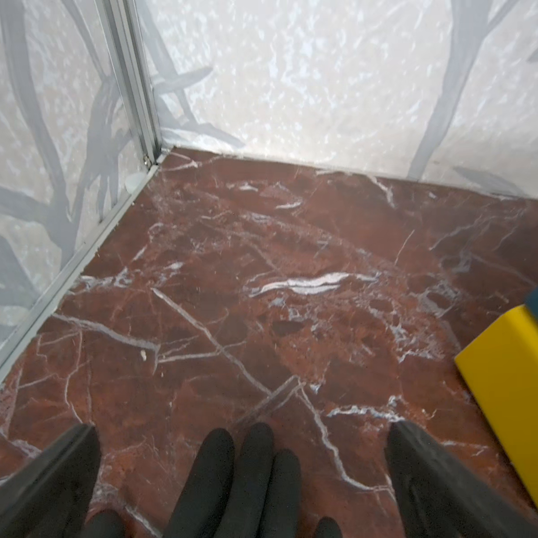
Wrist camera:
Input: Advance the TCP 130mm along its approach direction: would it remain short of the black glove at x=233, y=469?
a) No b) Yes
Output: a) No
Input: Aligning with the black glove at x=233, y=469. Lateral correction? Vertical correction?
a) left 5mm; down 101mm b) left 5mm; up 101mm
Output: a) left 5mm; down 101mm
